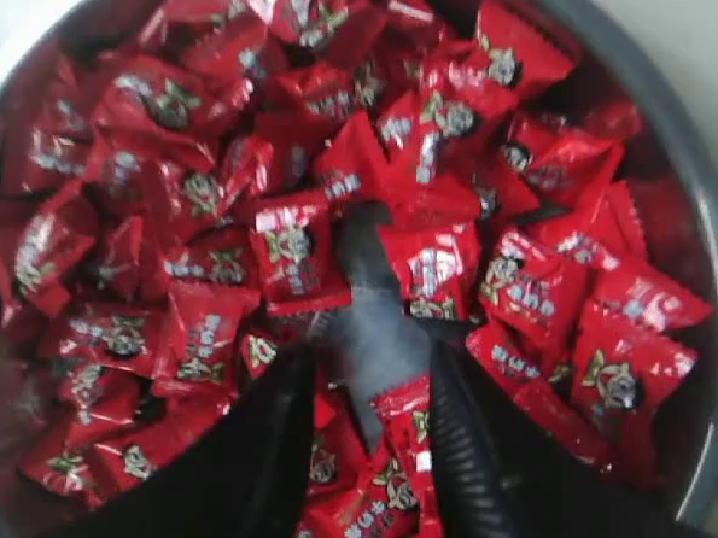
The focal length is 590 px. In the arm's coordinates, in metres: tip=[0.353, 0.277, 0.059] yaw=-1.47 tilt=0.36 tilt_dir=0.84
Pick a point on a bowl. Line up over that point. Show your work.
Bowl: pixel (693, 233)
Spot straight below the gripper: (419, 315)
Gap right in the image ≈ 0.068 m
Gap up in the image ≈ 0.030 m
Image right, in the arm's axes = (cos(yaw), sin(yaw)) = (cos(-1.47), sin(-1.47)) = (0.101, -0.995)
Image up, in the arm's axes = (-sin(yaw), cos(yaw)) = (0.995, 0.101)
Move = gap right · image right + gap up · image up = 0.068 · (0.101, -0.995) + 0.030 · (0.995, 0.101) = (0.037, -0.065) m
New position = tip + move = (0.353, 0.277) + (0.037, -0.065) = (0.390, 0.212) m
Distance to move = √(0.037² + (-0.065)²) = 0.075 m
Lined up to begin with (within 0.02 m)? 0.075 ≥ 0.02, so no
